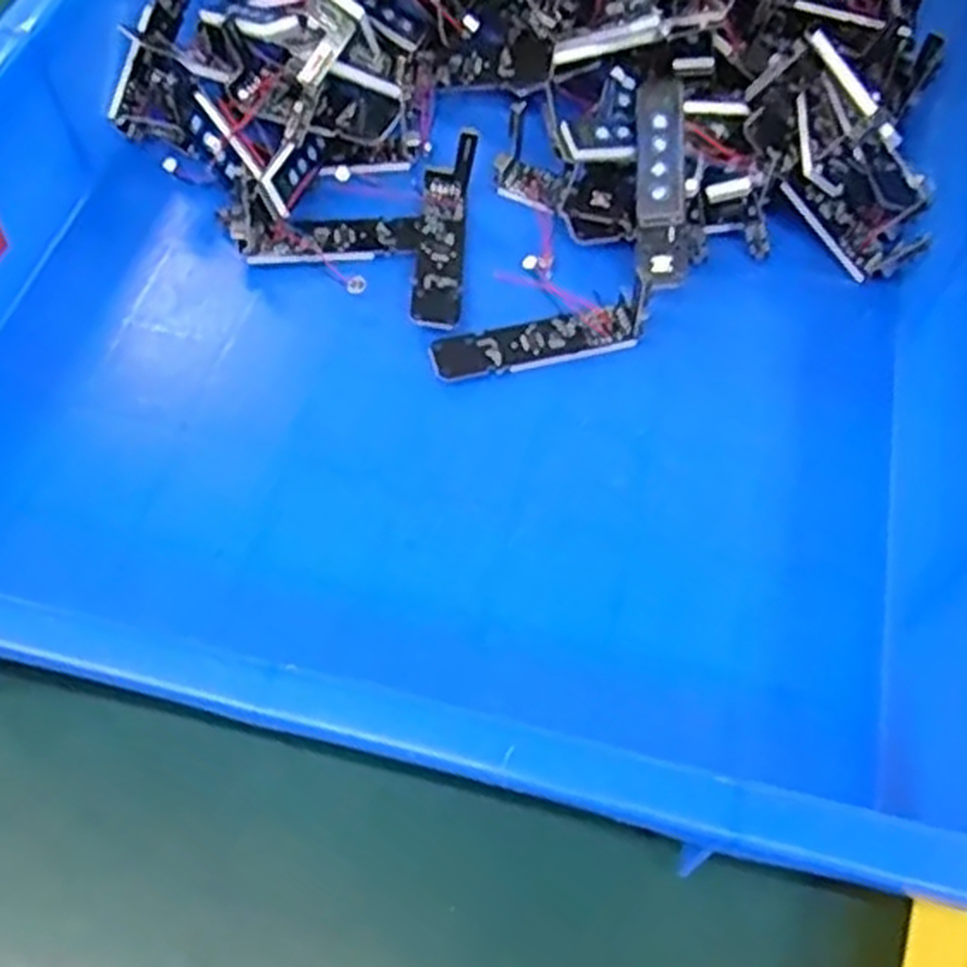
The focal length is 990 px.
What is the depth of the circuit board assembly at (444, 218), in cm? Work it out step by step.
Edges: (463, 130), (443, 330)
Actual span ≈ 7.7 cm
Span in pixels = sqrt((463 - 443)^2 + (330 - 130)^2) = 201 px
Depth = focal length * actual span / span in pixels = 990 * 7.7 / 201 = 37.9 cm
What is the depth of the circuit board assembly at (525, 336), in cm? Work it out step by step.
Edges: (435, 371), (647, 307)
Actual span ≈ 8.3 cm
Span in pixels = sqrt((647 - 435)^2 + (371 - 307)^2) = 221 px
Depth = focal length * actual span / span in pixels = 990 * 8.3 / 221 = 37.2 cm
